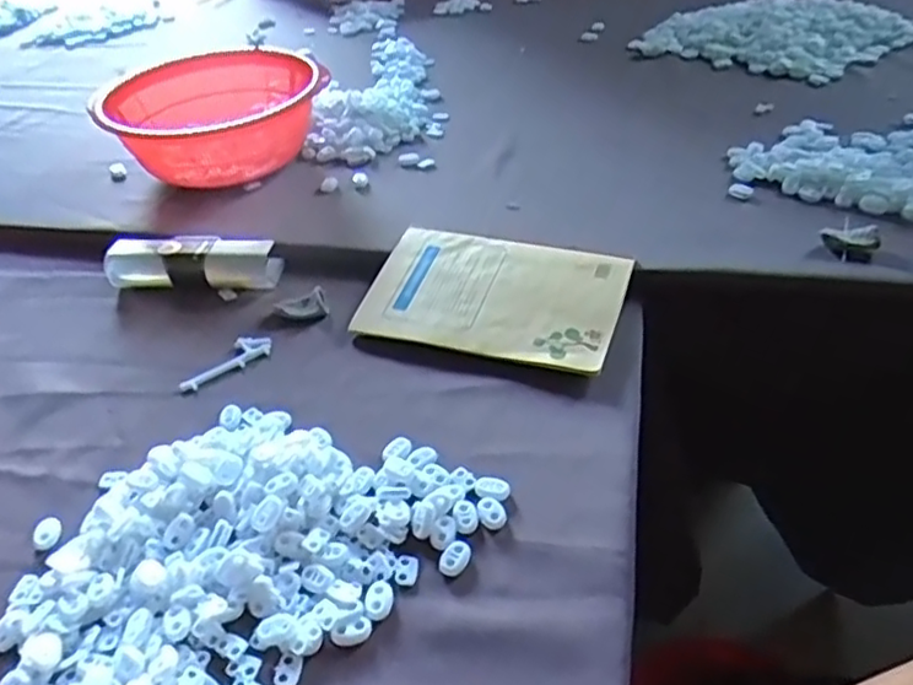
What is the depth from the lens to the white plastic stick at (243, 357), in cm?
60.0
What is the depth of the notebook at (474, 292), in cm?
62.0
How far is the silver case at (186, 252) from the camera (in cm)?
69.1
